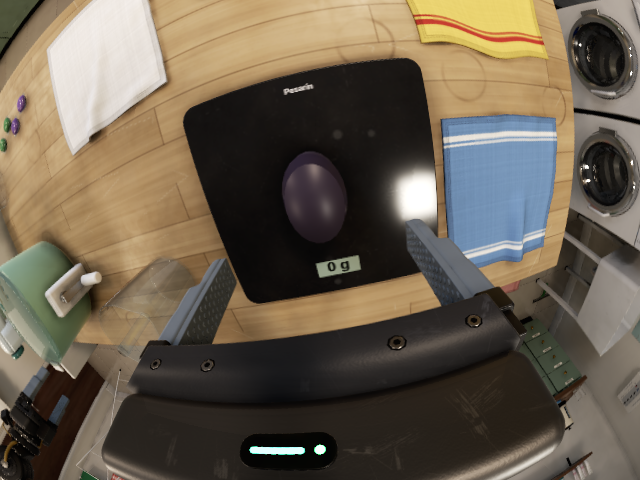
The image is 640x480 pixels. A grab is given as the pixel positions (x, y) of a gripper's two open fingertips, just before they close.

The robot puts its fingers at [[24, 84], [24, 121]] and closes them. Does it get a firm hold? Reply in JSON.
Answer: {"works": true}

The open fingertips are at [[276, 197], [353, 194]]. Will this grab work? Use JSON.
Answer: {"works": true}

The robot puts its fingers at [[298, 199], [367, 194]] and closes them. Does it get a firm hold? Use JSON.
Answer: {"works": false, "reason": "finger_hits_object"}

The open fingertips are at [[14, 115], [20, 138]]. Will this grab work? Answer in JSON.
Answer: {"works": true}

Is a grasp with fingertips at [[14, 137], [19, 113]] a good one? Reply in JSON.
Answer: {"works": true}

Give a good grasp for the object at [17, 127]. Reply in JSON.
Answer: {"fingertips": [[17, 114], [17, 139]]}

